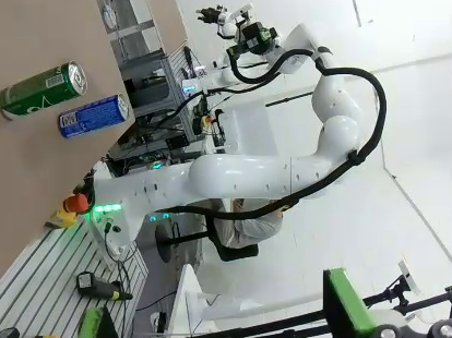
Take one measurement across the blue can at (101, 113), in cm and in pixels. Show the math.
Real size: about 13.6 cm
Edge pixels: (59, 126), (127, 106)
Size in the image = sqrt((127 - 59)^2 + (126 - 106)^2) = 71 px
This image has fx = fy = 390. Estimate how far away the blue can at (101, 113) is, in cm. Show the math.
Depth = focal length * real size / size in the image = 390 * 13.6 / 71 = 74.7 cm
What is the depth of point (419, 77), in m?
3.979
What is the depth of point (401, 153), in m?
4.358
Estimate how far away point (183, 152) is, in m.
3.031
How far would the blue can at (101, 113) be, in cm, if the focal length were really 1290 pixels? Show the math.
Depth = focal length * real size / size in the image = 1290 * 13.6 / 71 = 247.1 cm
